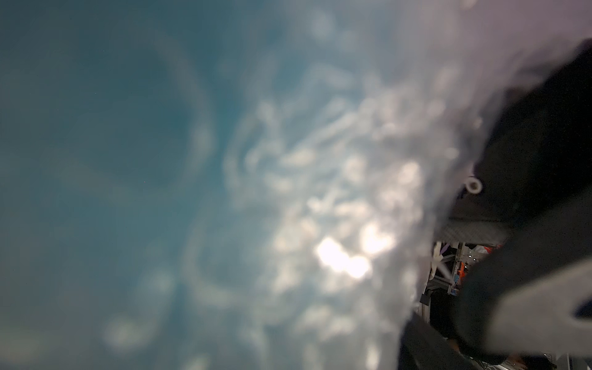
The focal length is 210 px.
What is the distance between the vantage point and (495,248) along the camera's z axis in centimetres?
5.4

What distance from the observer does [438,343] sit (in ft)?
0.216
